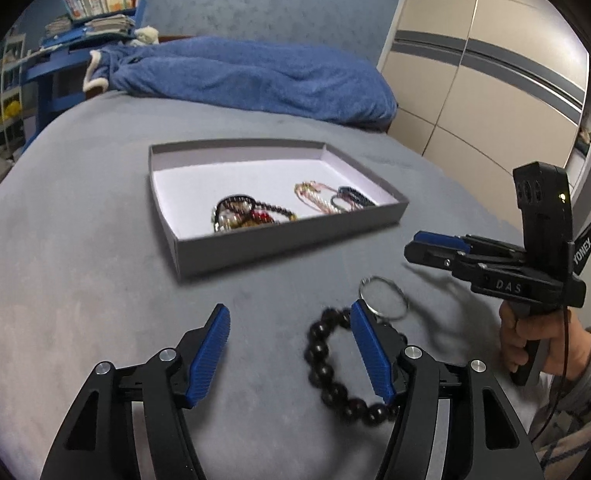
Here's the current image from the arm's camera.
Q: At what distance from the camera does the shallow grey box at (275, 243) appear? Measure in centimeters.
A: Looks like 18.6 centimeters.
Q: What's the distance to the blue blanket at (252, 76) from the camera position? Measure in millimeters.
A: Roughly 782 millimeters from the viewpoint.
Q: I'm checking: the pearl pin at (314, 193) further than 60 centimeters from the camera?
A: No
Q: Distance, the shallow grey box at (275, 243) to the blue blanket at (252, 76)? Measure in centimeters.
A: About 90.1 centimeters, straight-line.
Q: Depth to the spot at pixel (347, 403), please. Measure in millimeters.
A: Looks like 110 millimeters.
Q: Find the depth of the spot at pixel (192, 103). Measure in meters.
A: Approximately 0.678 meters.
